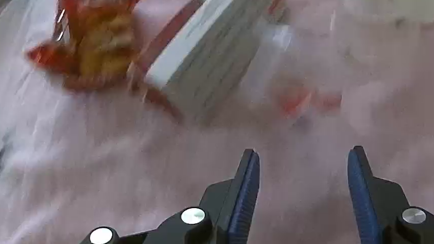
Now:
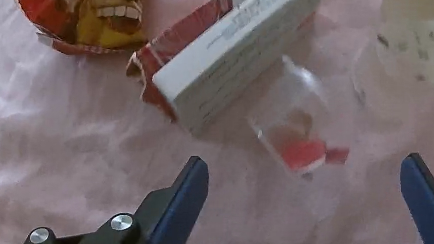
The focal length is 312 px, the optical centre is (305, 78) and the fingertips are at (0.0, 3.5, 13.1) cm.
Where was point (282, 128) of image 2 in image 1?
[279, 97]
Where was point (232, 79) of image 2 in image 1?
[219, 63]
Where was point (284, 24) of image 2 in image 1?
[254, 6]
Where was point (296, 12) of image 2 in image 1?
out of view
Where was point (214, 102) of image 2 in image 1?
[209, 87]
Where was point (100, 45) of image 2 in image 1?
[103, 72]
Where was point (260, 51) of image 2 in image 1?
[238, 34]
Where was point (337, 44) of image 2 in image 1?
[312, 16]
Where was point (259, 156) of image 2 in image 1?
[264, 128]
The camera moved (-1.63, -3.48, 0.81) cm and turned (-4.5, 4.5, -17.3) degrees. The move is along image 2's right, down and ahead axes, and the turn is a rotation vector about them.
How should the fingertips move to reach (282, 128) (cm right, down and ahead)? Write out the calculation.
In image 1: (279, 97)
Lens distortion: small
Corrected for the turn = (279, 97) rotated by (4.5, -4.5, 17.3) degrees = (254, 61)
Parallax in y = 61 − 128 = -67 px
Pixels from centre = 61 − 78 = -17 px
Depth = (focal length × move down − pixels from centre × move ahead) ÷ parallax = (312 × (-3.48) − (-17) × 0.81) ÷ (-67) = (-1085.76 − (-13.77)) ÷ (-67) = -1071.99 ÷ (-67) = 16.0 cm
Right of the camera = (x − centre x) × depth ÷ focal length = (282 − 305) × 16.0 ÷ 312 = -1.2 cm
Down from the camera = (y − centre y) × depth ÷ focal length = (128 − 78) × 16.0 ÷ 312 = 2.6 cm
Offset = (right, down, depth) − fingertips = (-1.2, 2.6, 16.0) − (0.0, 3.5, 13.1) = (-1.2, -0.9, 2.9) cm
Is that point where the fingertips would close? no
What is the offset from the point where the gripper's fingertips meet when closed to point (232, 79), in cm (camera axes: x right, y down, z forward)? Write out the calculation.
In image 1: (219, 63)
Lens distortion: small
Corrected for the turn = (219, 63) rotated by (4.5, -4.5, 17.3) degrees = (204, 8)
Parallax in y = 8 − 79 = -71 px
Pixels from centre = 8 − 78 = -70 px
Depth = (focal length × move down − pixels from centre × move ahead) ÷ parallax = (312 × (-3.48) − (-70) × 0.81) ÷ (-71) = (-1085.76 − (-56.7)) ÷ (-71) = -1029.06 ÷ (-71) = 14.5 cm
Right of the camera = (x − centre x) × depth ÷ focal length = (232 − 305) × 14.5 ÷ 312 = -3.4 cm
Down from the camera = (y − centre y) × depth ÷ focal length = (79 − 78) × 14.5 ÷ 312 = 0.0 cm
Offset = (right, down, depth) − fingertips = (-3.4, 0.0, 14.5) − (0.0, 3.5, 13.1) = (-3.4, -3.5, 1.4) cm
Is that point where the fingertips would close? no
